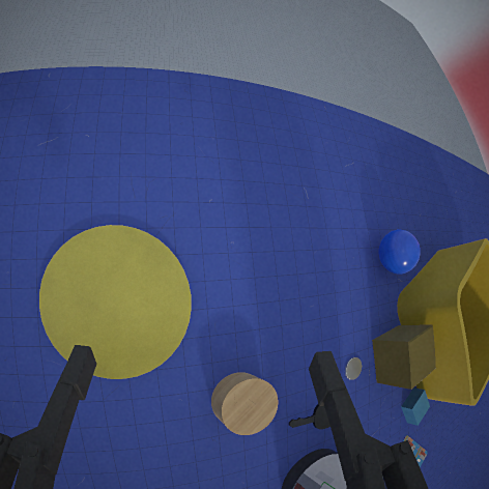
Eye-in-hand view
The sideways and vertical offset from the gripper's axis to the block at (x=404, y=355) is 16.8cm right and 7.8cm down.
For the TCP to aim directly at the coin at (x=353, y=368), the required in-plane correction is 13.0cm right and 10.3cm down.
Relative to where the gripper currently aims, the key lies 8.9cm right and 12.3cm down.
